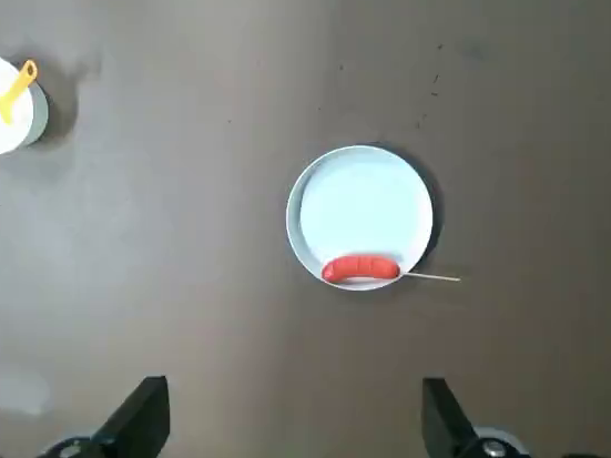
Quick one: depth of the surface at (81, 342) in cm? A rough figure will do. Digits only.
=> 62
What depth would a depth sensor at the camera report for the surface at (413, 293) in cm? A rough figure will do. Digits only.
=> 56
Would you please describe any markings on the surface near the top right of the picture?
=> There are a few small dark specks scattered on the surface there.
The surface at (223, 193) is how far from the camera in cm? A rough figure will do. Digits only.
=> 57
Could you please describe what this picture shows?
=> A red sausage-shaped item on a thin stick rests on a round white plate on a grey-brown surface, with part of a white container and a yellow handled item at the left and two black gripper parts at the bottom.
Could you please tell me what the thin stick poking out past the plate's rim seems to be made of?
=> Probably wood
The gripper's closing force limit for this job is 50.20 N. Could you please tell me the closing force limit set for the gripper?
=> The gripper's closing force limit is 50.20 N.
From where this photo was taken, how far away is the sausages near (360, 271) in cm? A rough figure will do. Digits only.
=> 54
